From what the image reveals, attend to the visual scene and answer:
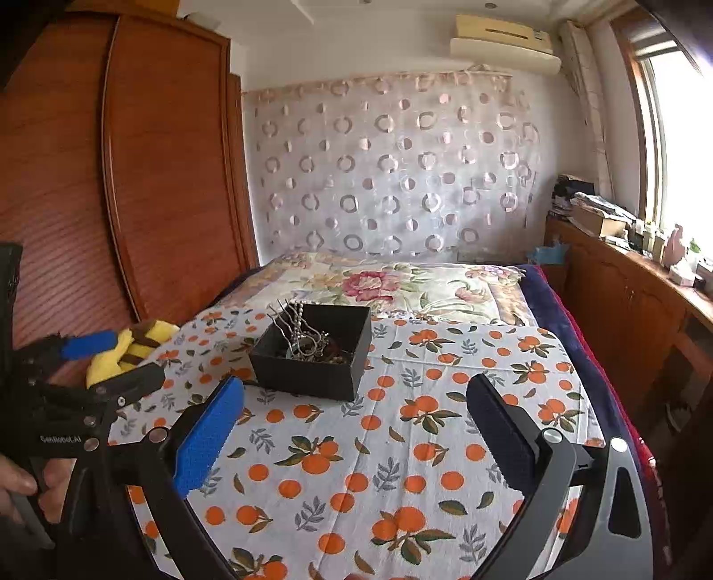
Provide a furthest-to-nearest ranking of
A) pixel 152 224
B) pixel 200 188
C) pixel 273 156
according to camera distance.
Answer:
pixel 273 156 > pixel 200 188 > pixel 152 224

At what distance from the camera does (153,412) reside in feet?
0.91

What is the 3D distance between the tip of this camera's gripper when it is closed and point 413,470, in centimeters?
15.9

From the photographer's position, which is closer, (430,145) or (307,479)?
(307,479)

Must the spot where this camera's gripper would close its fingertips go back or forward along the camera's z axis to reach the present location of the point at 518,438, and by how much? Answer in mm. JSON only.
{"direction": "back", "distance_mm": 65}

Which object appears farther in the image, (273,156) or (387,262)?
(273,156)

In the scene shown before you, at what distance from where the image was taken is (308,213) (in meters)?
2.20

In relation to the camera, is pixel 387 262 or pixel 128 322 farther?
pixel 387 262

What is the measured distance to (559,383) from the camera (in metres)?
0.28

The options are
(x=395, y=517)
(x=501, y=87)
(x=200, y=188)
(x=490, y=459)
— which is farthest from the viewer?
(x=501, y=87)

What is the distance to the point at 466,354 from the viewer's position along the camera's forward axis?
36.1 centimetres

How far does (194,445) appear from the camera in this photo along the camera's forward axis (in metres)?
0.07

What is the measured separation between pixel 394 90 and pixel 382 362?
6.852 feet

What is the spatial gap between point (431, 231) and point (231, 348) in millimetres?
1927

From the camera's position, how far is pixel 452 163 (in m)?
1.77

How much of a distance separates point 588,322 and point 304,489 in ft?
5.71

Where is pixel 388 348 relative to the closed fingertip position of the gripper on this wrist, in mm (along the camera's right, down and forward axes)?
(46, 31, 259)

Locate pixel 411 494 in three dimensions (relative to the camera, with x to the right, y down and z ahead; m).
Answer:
(0.049, 0.170, 0.194)

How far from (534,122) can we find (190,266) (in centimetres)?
244.4

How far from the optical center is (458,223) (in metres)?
1.97

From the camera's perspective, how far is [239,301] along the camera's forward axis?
1.02 m

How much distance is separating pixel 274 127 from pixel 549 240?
2.40 meters

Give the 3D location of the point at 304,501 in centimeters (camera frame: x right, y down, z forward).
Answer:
(-4.5, 17.7, 19.4)

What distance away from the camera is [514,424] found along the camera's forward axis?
6.9 cm

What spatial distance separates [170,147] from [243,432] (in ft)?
3.67

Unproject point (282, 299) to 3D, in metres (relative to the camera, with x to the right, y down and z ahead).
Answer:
(-0.303, -0.008, 1.124)

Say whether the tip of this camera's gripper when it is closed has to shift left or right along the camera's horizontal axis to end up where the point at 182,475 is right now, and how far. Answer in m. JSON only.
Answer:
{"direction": "left", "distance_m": 0.051}
